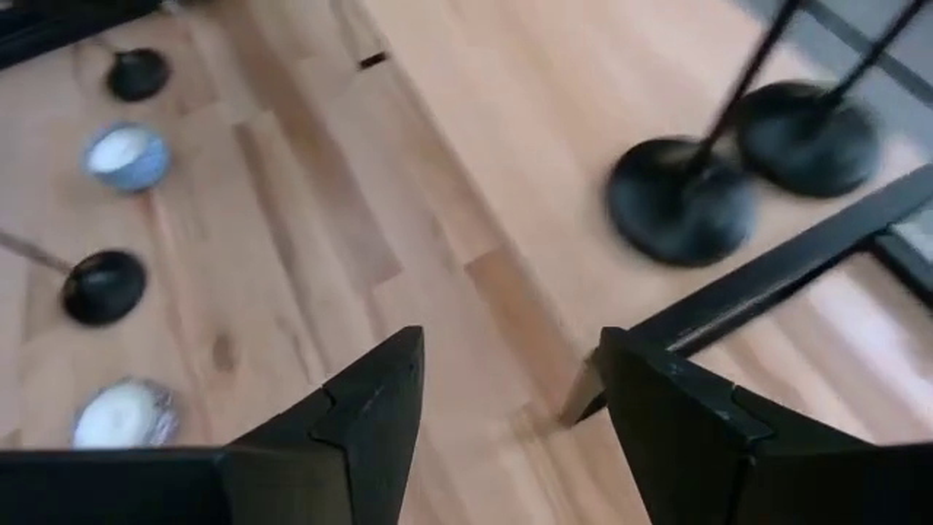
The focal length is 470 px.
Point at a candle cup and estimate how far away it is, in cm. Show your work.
Location: (127, 155)
Edge pixels: (113, 186), (143, 126)
Size in pixels = √((143 - 113)² + (186 - 126)²) = 67 px
Actual size ≈ 6.1 cm
Distance from the camera = focal length · actual size / size in pixels = 470 · 6.1 / 67 = 42.8 cm
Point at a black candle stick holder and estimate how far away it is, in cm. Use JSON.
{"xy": [808, 129], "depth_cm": 21.9}
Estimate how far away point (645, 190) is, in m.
0.22
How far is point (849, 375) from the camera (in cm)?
33.0
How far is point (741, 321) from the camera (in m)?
0.35
